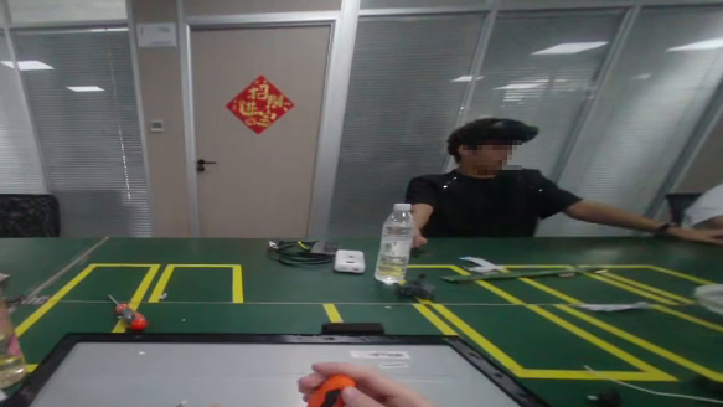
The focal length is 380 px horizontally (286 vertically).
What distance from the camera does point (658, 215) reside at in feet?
16.777

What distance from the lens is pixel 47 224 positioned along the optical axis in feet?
5.008

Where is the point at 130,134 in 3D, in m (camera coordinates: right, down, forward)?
(-1.707, -0.761, 2.771)

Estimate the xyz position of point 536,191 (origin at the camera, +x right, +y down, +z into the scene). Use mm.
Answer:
(639, -28, 1947)

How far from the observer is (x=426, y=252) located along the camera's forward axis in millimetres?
1277

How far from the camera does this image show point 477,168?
1898 mm

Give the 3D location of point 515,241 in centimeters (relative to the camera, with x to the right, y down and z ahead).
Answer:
(53.3, 20.9, 172.8)

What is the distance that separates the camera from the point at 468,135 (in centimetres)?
187.3

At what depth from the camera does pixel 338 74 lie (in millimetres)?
3115

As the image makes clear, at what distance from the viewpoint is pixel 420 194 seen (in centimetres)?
179.2

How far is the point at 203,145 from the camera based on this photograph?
3019 mm

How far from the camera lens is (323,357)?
0.515 meters
